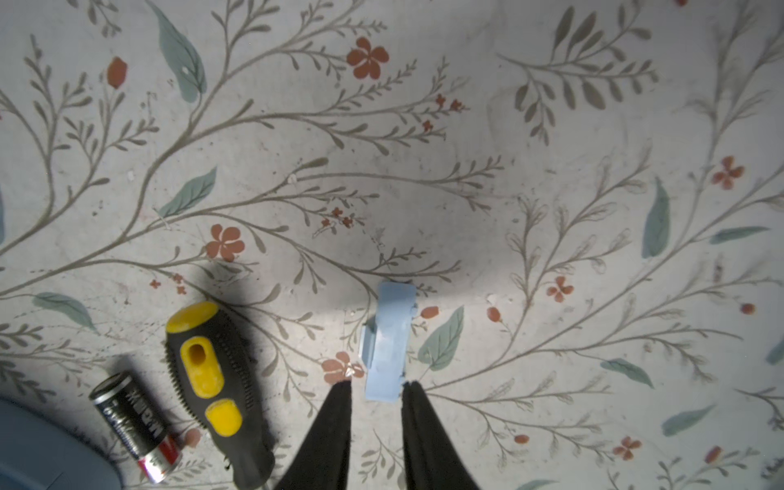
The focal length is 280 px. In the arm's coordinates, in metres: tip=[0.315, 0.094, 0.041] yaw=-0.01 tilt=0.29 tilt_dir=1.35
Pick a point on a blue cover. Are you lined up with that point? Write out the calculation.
Blue cover: at (388, 344)
Going straight down, the gripper lands at: (377, 339)
Offset right in the picture ~ 0.005 m
Offset up in the picture ~ -0.002 m
Picture right, in the arm's axes = (cos(yaw), sin(yaw)) = (cos(-0.01), sin(-0.01)) = (1.000, -0.010)
Picture up, in the arm's axes = (-sin(yaw), cos(yaw)) = (0.010, 1.000)
Move = offset right * picture right + offset up * picture up = 0.005 * (1.000, -0.010) + (-0.002) * (0.010, 1.000) = (0.005, -0.002) m
Goal = tip + move = (0.315, 0.094) + (0.005, -0.002) = (0.320, 0.092) m
Length of the move = sqrt(0.005**2 + (-0.002)**2) = 0.005 m
Lined up (within 0.02 m)? 0.005 < 0.02, so yes
